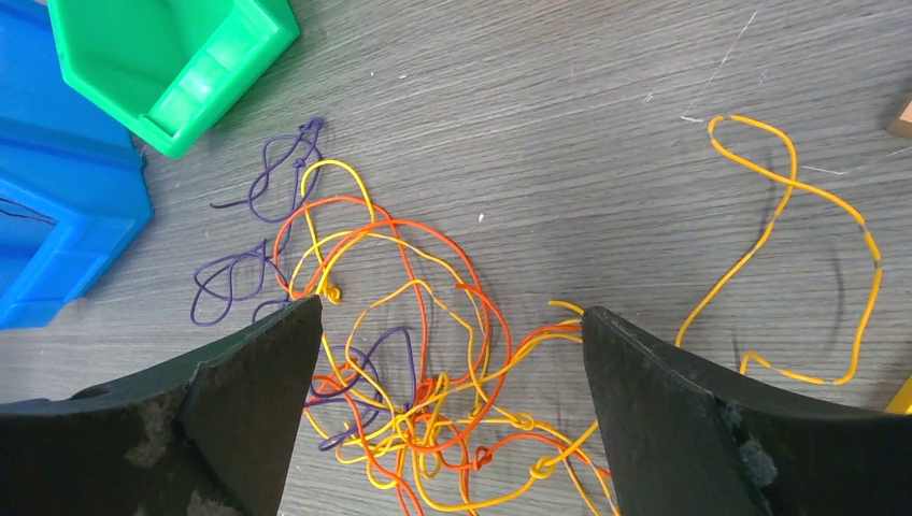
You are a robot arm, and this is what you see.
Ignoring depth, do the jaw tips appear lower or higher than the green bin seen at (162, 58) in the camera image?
The jaw tips are lower in the camera image.
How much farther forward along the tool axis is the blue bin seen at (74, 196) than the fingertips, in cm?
13.9 centimeters more.
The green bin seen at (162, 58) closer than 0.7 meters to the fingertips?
Yes.
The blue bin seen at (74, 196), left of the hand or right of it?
left
